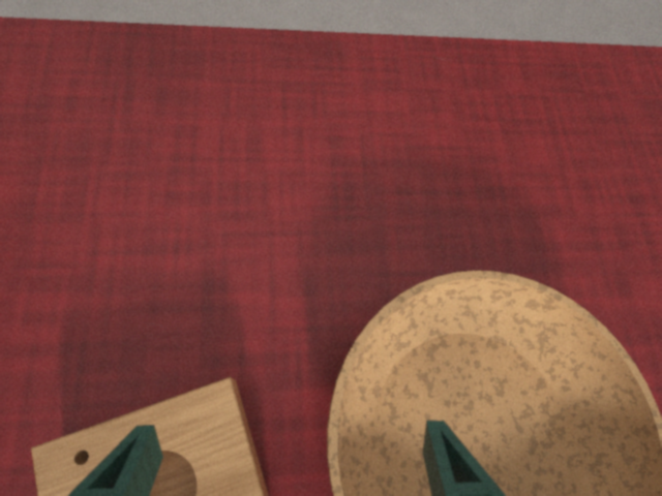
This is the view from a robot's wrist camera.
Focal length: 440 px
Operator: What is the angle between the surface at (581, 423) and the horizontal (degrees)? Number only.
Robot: 31
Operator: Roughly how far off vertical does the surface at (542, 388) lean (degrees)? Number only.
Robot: 90
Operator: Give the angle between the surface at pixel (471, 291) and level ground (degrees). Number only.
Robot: 65
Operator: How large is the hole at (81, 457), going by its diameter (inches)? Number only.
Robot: 0.2
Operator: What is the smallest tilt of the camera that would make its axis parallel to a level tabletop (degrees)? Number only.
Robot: 69
